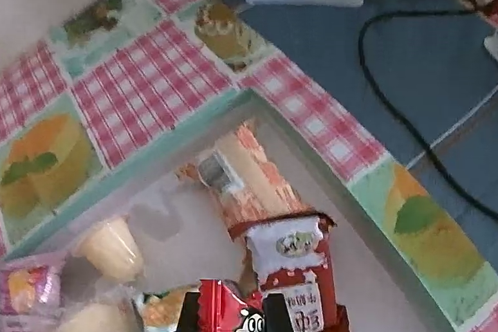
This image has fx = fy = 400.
1. How much jaw opening does the small cup require? [inches] Return JSON.
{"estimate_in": 1.6}
2. What's the camera's distance to the small cup? [inches] Return JSON.
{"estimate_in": 9.5}
3. The small red candy wrapper near 230,323 is how far from the camera? [inches] Return JSON.
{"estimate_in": 3.9}
